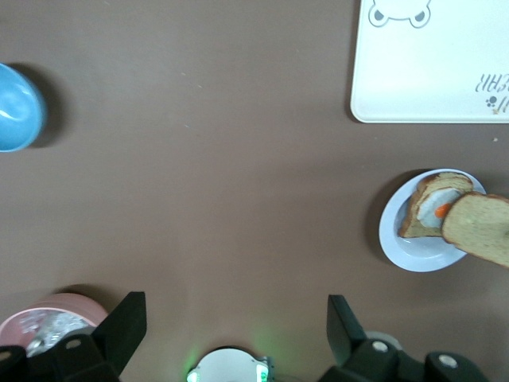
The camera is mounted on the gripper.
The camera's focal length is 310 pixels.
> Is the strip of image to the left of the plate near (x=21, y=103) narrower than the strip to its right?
yes
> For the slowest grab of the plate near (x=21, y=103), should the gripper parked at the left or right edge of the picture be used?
right
